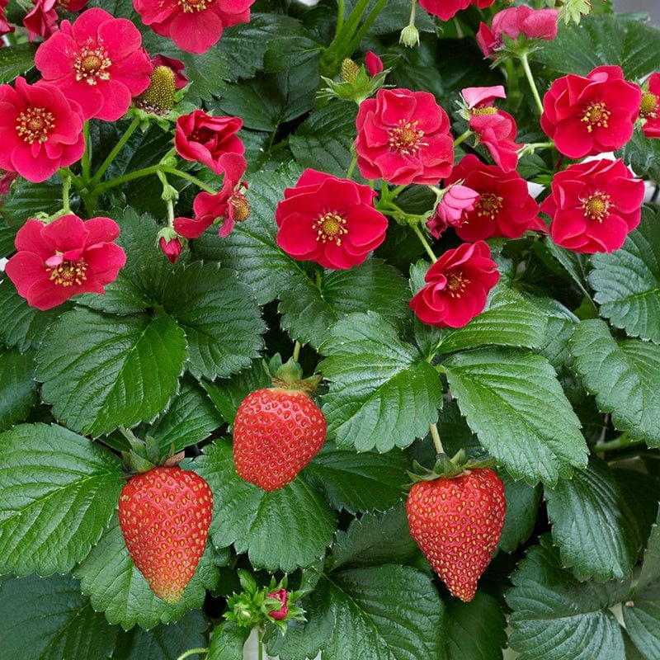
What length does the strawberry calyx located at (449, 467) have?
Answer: 0.027 m
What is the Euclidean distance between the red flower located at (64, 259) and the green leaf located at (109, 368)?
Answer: 0.048 m
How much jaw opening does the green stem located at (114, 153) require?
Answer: 0.002 m
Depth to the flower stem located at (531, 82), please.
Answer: 0.439 m
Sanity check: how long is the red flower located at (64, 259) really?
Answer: 0.034 m
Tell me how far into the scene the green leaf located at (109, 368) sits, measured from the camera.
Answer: 0.409 m
